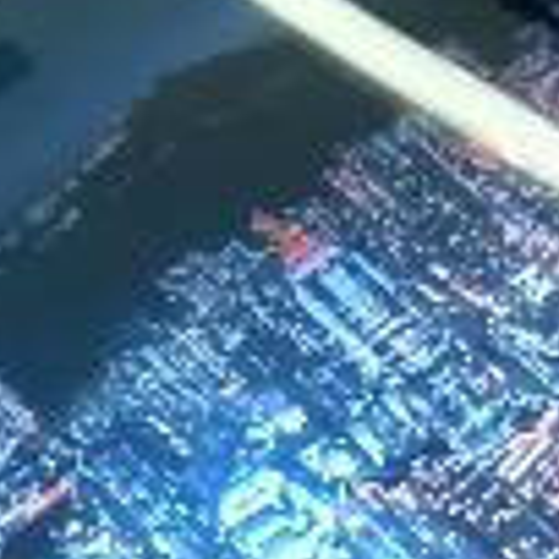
How far from the camera would you say the spot at pixel (84, 287) is, in cm? No need to be exact. 71 centimetres
How far from the camera would you say the spot at pixel (534, 435) is, in cm? No need to be exact. 62 centimetres
How far from the camera would you say the spot at pixel (402, 287) is, in cm? No need to be exact. 68 centimetres
How far from the camera would you say the spot at pixel (485, 145) is, in cm? No need to be exact. 74 centimetres
How far from the camera would you say the spot at pixel (391, 265) is, in cm? No need to be exact. 69 centimetres
